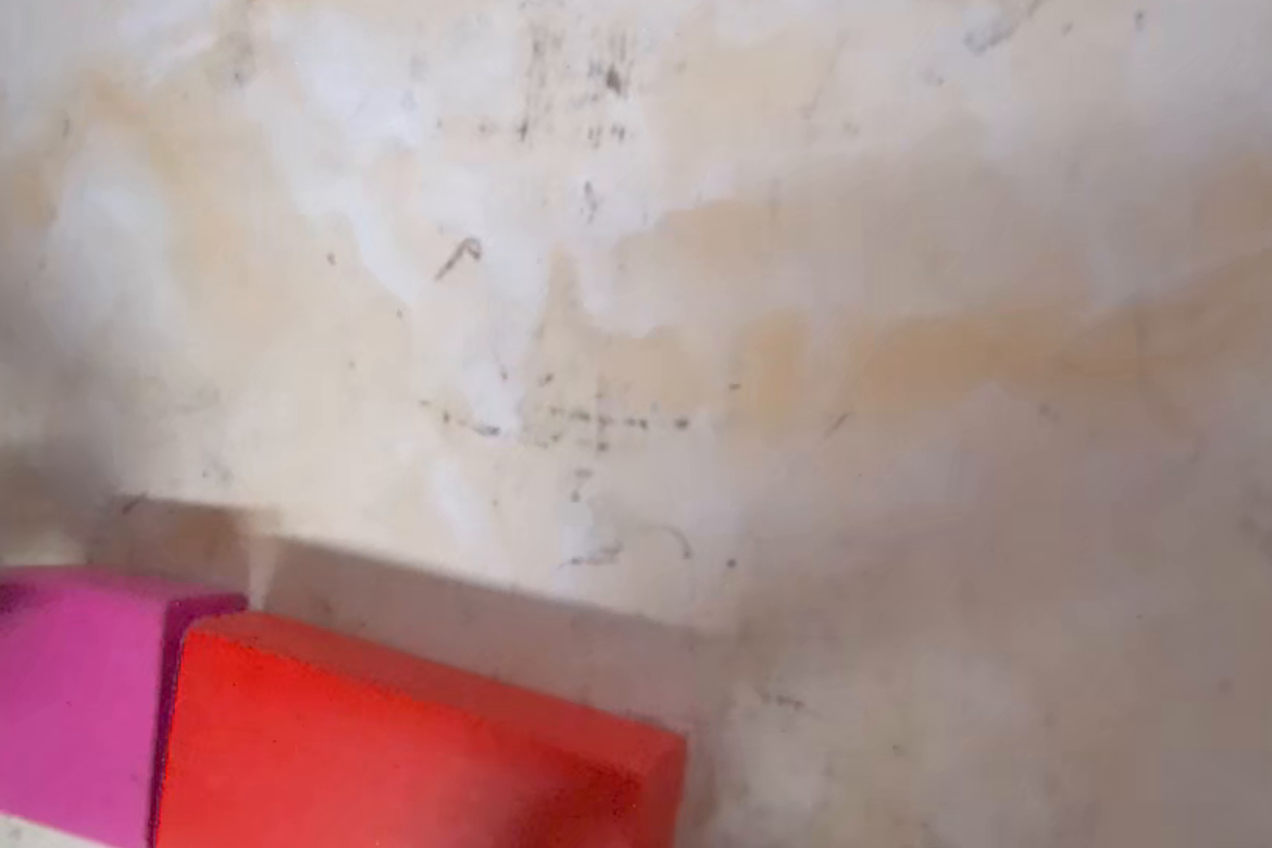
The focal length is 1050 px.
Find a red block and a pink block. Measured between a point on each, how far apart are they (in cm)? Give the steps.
Red block: at (422, 808), depth ≈ 11.3 cm
Pink block: at (78, 684), depth ≈ 13.2 cm
Gap across the image ≈ 4.7 cm
Depth gap = 13.2 − 11.3 = 1.9 cm
Distance = √(gap across the image² + depth gap²) = √(4.7² + 1.9²) = 5.1 cm
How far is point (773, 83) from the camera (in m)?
0.115
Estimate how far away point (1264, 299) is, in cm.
9.7
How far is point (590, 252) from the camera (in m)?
0.123
